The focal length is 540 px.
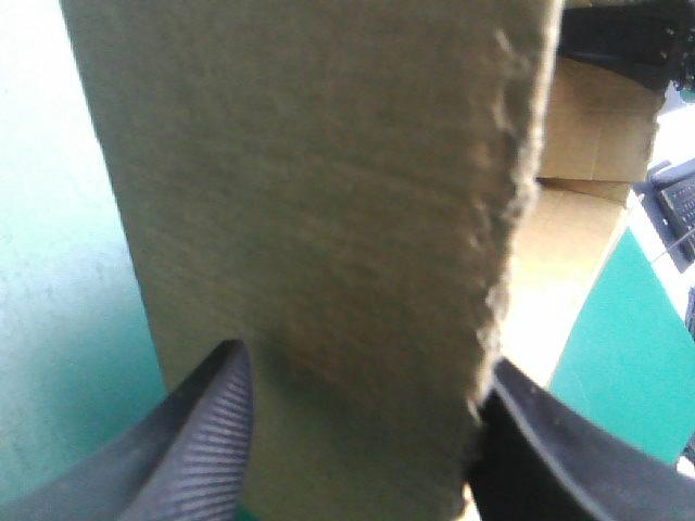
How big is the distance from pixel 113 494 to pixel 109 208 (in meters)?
0.35

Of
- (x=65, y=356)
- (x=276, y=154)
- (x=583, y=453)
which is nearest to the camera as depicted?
(x=583, y=453)

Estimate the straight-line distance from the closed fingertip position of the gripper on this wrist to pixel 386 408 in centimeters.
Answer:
1.3

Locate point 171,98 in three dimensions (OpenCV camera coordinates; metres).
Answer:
(-0.036, -0.028, 0.112)

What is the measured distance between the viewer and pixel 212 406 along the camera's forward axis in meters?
0.09

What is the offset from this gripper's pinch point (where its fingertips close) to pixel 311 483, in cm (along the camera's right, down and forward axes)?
(-1.0, 3.5, 2.4)

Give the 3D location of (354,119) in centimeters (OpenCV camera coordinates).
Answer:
(0.2, -1.8, 8.5)

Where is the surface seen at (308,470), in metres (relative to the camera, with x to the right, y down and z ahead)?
(-0.009, 0.062, 0.142)

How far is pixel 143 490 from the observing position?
0.213 feet

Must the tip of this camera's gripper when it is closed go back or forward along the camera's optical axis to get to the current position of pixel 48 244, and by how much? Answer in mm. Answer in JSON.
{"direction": "forward", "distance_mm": 235}

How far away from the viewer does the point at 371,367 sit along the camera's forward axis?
0.351 feet

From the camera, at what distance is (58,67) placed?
0.40 metres

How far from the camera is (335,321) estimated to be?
0.355 ft

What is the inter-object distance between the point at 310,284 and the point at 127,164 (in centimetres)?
6.0

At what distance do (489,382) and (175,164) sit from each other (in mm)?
80

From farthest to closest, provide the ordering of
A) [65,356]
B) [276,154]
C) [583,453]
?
1. [65,356]
2. [276,154]
3. [583,453]

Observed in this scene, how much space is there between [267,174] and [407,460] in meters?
0.07

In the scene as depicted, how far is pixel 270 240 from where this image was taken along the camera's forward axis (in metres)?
0.11

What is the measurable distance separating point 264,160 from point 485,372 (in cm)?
5.5

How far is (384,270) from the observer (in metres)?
0.09

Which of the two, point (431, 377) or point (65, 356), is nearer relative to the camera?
point (431, 377)

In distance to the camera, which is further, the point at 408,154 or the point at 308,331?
the point at 308,331

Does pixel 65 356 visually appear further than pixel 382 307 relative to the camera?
Yes

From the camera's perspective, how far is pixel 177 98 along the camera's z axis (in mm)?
110

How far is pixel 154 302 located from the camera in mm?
159

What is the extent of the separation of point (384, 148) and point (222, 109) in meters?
0.04

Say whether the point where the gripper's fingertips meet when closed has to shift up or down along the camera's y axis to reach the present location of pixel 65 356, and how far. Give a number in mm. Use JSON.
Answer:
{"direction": "down", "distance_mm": 46}
